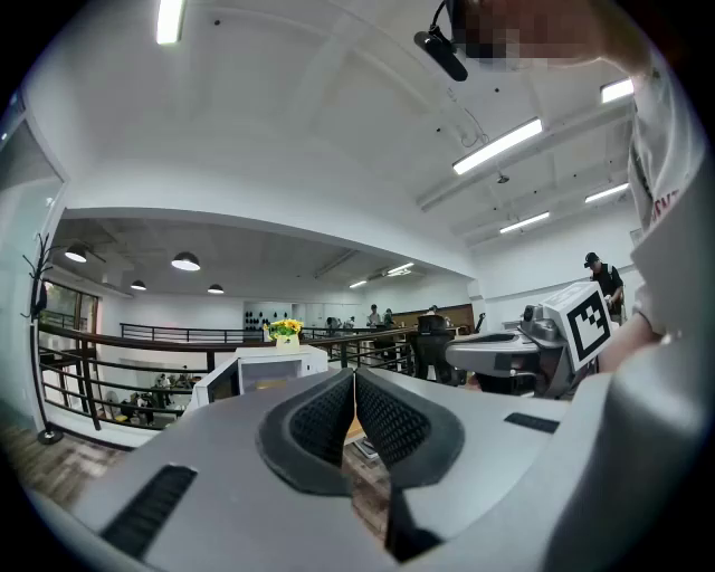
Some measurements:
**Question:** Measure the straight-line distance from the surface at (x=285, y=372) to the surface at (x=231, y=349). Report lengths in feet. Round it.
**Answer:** I get 2 ft.

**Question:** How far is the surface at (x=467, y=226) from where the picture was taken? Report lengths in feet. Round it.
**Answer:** Depth: 13 ft.

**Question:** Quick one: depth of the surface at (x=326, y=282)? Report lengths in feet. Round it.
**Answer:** Somewhere near 19 ft.

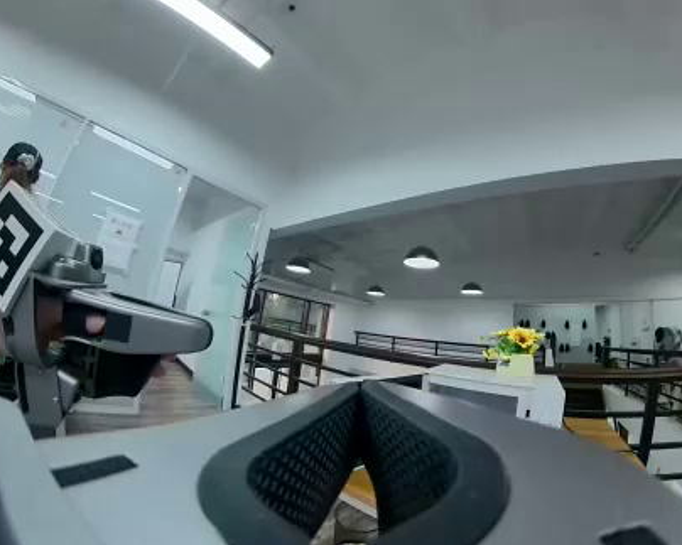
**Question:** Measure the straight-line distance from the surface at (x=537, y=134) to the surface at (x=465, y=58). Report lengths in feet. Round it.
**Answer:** I get 4 ft.

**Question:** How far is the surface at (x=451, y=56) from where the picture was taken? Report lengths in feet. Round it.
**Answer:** Depth: 6 ft.

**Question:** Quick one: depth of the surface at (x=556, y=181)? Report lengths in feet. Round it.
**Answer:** Somewhere near 4 ft.

